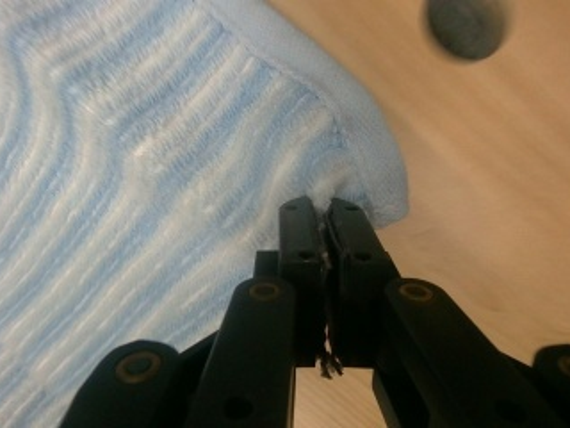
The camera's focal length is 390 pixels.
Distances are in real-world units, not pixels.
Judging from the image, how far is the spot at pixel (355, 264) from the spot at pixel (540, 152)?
19.5 cm
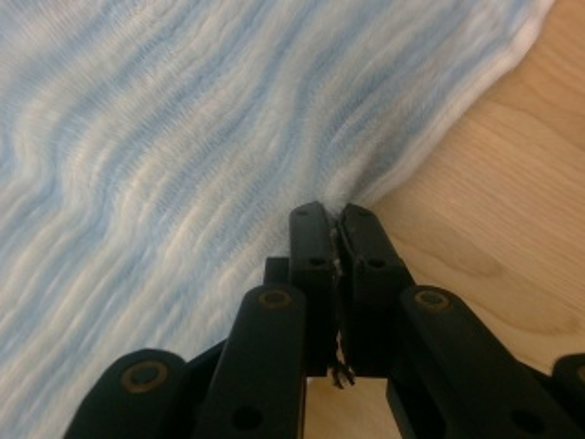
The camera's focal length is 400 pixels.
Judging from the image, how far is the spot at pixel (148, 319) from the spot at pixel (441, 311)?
8.8 cm
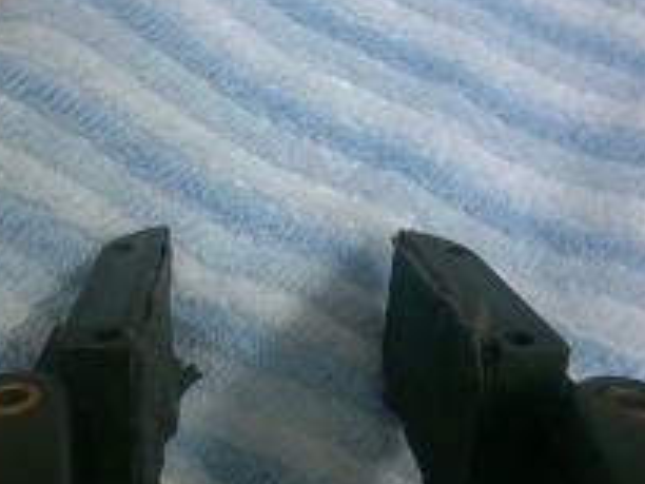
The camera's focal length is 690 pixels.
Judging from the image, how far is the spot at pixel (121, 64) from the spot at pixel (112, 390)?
6.7 cm
